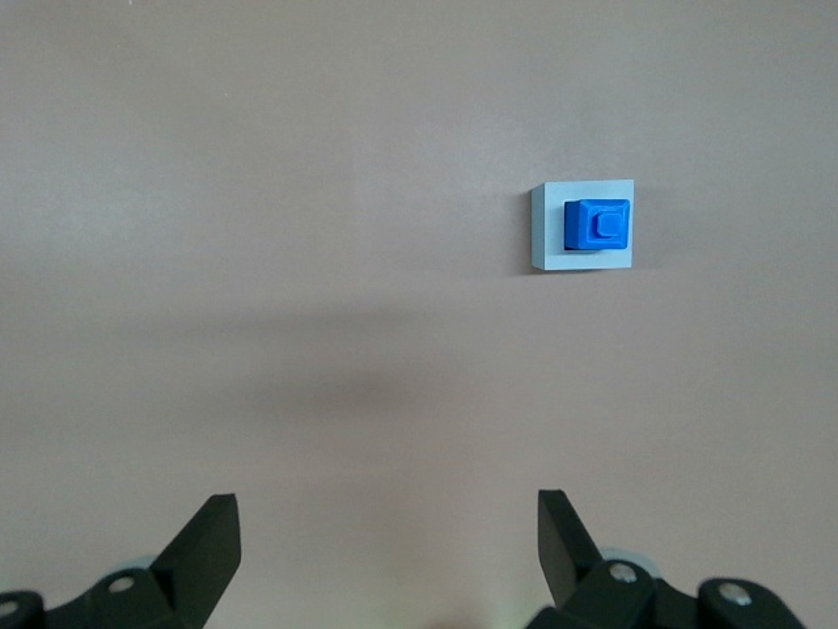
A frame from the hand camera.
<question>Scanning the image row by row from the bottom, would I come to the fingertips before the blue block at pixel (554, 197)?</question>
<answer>Yes.</answer>
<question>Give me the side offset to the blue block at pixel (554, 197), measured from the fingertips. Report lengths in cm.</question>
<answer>14.1 cm to the right.</answer>
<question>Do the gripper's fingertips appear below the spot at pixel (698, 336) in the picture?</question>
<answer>Yes.</answer>
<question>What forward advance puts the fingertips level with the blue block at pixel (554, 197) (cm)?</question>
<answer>About 38.1 cm.</answer>
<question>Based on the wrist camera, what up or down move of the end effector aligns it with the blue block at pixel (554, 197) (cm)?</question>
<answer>12.7 cm up.</answer>
